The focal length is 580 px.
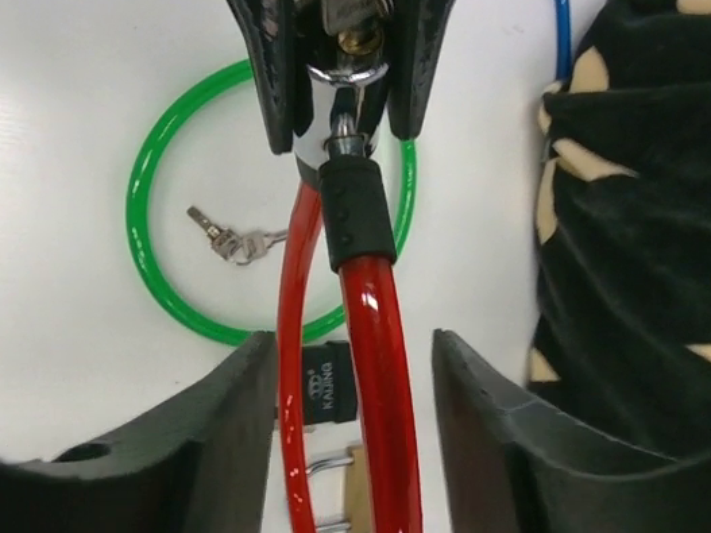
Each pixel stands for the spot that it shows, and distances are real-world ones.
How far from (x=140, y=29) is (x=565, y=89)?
13.92 inches

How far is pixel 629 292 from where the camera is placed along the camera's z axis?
0.45 metres

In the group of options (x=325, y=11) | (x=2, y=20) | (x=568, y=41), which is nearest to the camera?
(x=325, y=11)

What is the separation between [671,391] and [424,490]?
216mm

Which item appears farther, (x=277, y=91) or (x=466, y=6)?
(x=466, y=6)

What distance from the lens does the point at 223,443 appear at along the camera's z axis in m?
0.08

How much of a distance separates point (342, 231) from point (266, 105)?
0.03 m

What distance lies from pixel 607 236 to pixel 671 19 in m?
0.20

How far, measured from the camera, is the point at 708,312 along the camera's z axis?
16.09 inches

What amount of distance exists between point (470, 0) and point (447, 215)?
182 mm

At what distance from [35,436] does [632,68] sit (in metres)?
0.51

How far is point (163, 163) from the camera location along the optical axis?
36.5 cm

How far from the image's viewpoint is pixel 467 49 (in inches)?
19.27

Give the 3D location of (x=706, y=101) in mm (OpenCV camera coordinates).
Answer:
(258, -121, 426)

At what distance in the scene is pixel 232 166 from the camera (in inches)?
15.26

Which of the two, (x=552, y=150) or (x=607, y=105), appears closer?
(x=607, y=105)

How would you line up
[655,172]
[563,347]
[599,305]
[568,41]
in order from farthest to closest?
[568,41], [563,347], [599,305], [655,172]

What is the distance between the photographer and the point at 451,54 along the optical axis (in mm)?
481

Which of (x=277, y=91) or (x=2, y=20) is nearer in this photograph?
(x=277, y=91)

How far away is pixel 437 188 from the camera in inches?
18.73

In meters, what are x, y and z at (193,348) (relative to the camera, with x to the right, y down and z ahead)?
(-0.104, 0.053, 0.376)

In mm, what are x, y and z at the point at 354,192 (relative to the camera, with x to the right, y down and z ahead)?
(0, -17, 134)

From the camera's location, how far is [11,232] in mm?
324
